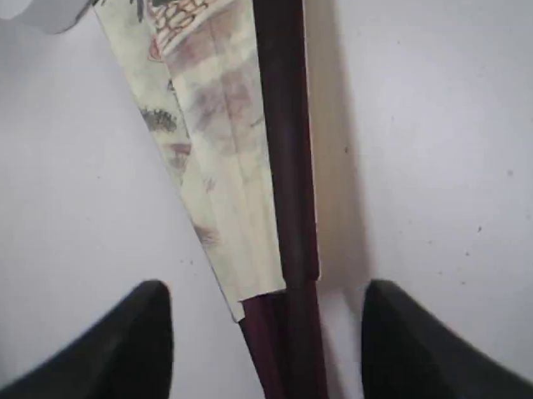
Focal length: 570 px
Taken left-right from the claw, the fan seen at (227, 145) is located 1.3 centimetres to the left.
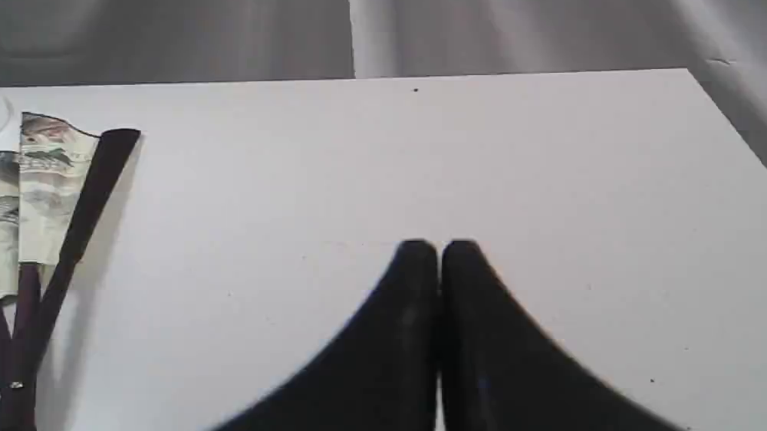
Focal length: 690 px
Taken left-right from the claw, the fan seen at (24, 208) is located 26.7 centimetres to the left.
